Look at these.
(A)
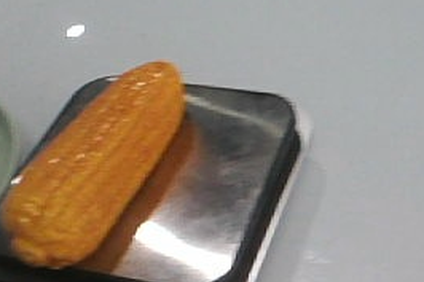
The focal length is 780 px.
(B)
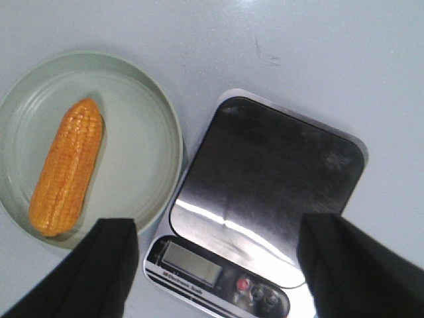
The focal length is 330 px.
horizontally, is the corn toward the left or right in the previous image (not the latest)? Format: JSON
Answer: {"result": "left"}
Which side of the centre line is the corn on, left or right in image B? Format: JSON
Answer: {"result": "left"}
